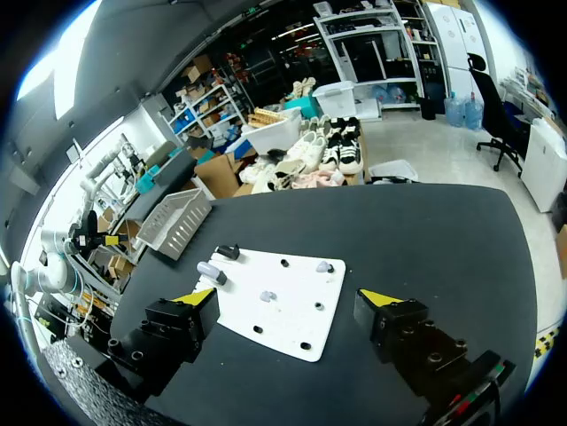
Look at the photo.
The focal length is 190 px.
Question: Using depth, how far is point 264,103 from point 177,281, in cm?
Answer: 381.9 cm

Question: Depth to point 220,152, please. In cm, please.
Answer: 324.6 cm

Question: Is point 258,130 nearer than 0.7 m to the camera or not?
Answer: No

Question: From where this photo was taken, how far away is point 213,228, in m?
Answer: 0.508 m

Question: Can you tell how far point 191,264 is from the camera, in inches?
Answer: 17.3 in

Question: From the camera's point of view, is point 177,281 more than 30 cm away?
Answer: Yes

